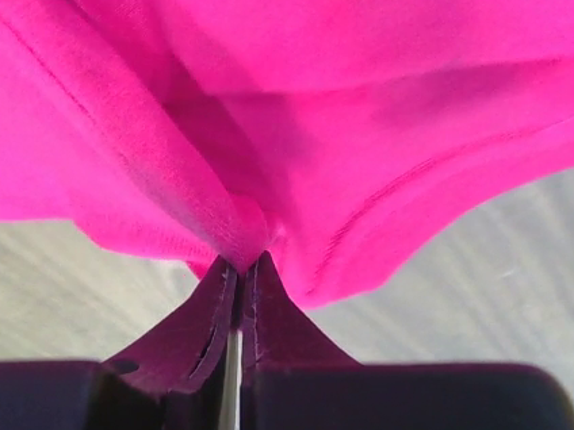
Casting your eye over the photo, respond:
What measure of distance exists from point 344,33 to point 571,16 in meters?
0.057

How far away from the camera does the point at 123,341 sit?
24.8cm

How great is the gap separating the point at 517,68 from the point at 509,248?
3.17 inches

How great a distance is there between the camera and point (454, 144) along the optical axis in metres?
0.164

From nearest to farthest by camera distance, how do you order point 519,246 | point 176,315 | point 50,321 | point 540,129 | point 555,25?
point 176,315, point 555,25, point 540,129, point 519,246, point 50,321

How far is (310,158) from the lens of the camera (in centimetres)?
16.8

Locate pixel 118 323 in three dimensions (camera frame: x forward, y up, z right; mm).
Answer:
(239, -49, -76)

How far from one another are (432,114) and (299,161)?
0.138 ft

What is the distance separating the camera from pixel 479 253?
8.11 inches

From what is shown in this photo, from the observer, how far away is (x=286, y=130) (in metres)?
0.161

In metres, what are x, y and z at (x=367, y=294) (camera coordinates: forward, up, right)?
(0.222, -0.032, 0.033)

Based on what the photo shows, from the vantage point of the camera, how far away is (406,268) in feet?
0.694

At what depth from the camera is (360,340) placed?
0.801 feet

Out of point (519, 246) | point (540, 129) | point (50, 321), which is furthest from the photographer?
point (50, 321)

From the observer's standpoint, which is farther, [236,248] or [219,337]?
[236,248]

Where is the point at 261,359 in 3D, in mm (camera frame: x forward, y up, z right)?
(77, -20, -4)

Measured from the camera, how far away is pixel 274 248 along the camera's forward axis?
186mm

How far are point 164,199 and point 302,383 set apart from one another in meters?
0.122

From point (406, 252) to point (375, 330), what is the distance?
5.6 cm

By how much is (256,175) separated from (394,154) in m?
0.044

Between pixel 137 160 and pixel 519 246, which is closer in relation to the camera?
pixel 137 160

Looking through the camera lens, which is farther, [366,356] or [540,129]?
[366,356]

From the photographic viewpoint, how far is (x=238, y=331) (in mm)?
97
